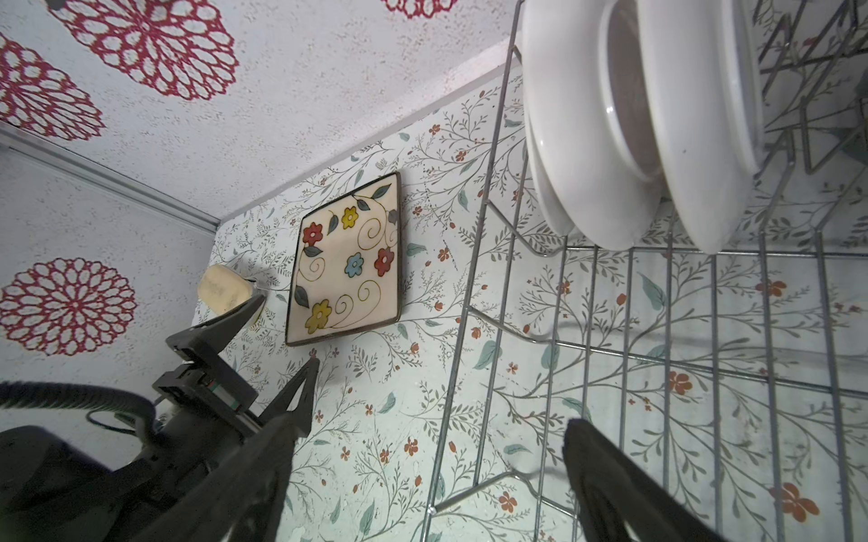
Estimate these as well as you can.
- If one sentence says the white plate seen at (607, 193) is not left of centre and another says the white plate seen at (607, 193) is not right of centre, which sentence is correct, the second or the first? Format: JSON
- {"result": "the first"}
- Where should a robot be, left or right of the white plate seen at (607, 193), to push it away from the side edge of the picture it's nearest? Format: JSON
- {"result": "right"}
